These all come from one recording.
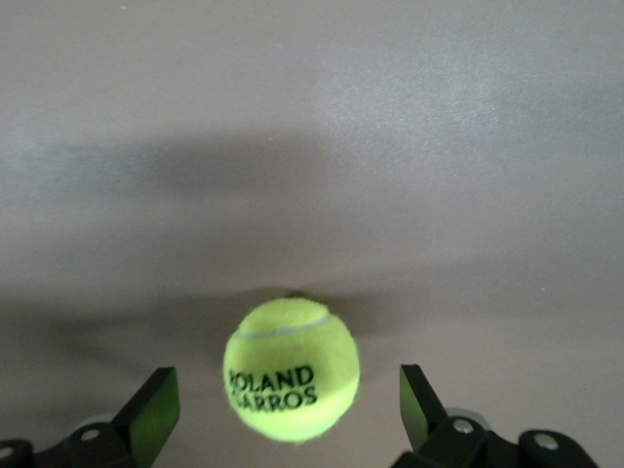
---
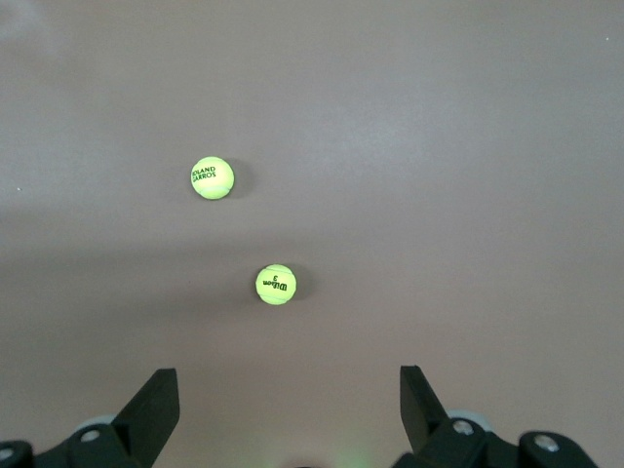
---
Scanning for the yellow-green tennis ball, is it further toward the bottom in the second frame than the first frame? No.
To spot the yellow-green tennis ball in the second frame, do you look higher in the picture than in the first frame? Yes.
